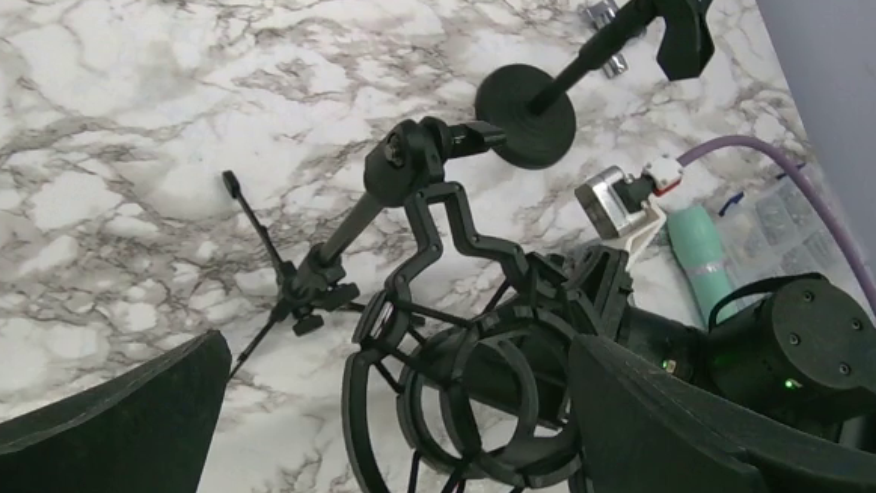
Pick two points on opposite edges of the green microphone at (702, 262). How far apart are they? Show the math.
Actual span ≈ 3.9 cm
Edge pixels: (685, 270), (722, 254)
Span in the image = √((722 - 685)² + (270 - 254)²) = 40 px
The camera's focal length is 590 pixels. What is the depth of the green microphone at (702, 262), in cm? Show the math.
Depth = focal length · actual span / span in the image = 590 · 3.9 / 40 = 57.5 cm
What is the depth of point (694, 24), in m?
0.392
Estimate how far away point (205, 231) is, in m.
0.454
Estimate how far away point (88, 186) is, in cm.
42.9
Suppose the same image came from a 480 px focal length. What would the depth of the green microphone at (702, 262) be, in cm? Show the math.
Depth = focal length · actual span / span in the image = 480 · 3.9 / 40 = 46.8 cm
